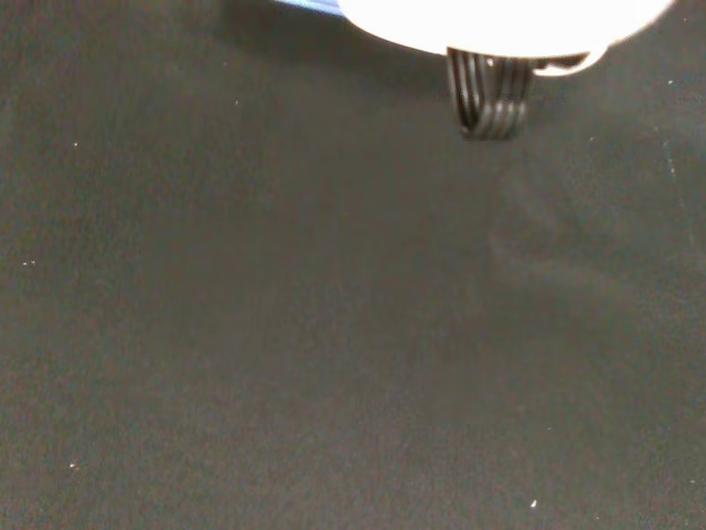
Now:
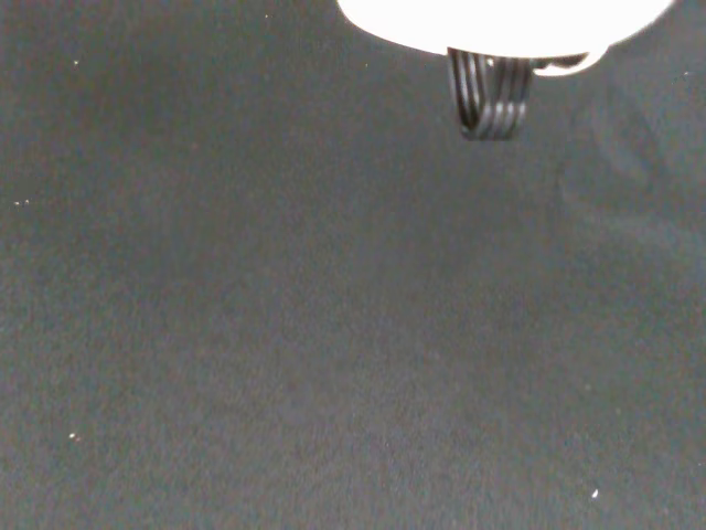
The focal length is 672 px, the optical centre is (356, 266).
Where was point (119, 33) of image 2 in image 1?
[113, 118]
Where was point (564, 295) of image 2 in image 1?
[496, 329]
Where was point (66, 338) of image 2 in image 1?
[67, 379]
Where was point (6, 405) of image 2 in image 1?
[14, 440]
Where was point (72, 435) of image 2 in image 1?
[72, 465]
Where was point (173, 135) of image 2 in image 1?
[159, 201]
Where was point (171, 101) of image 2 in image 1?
[157, 173]
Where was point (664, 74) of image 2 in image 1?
[572, 140]
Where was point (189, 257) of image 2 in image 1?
[173, 305]
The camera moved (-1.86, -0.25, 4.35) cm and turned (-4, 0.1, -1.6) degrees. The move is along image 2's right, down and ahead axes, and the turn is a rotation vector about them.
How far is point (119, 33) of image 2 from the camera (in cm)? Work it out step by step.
Same point in image 1: (113, 118)
Lens distortion: small
Corrected for the turn = (113, 118) rotated by (4, -0.1, 1.6) degrees = (112, 61)
Parallax in y = 61 - 33 = 28 px
Pixels from centre = 61 - 266 = -205 px
Depth = (focal length * move down - pixels from centre * move ahead) / parallax = (672 * (-0.25) - (-205) * 4.35) / 28 = (-168 - (-891.75)) / 28 = 723.75 / 28 = 25.8 cm
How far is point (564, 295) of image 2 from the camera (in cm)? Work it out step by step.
Same point in image 1: (496, 329)
Lens distortion: small
Corrected for the turn = (496, 329) rotated by (4, -0.1, 1.6) degrees = (493, 286)
Parallax in x = 493 - 564 = -71 px
Pixels from centre = 493 - 356 = 137 px
Depth = (focal length * move right - pixels from centre * move ahead) / parallax = (672 * (-1.86) - 137 * 4.35) / (-71) = (-1249.92 - 595.95) / (-71) = -1845.87 / (-71) = 26.0 cm
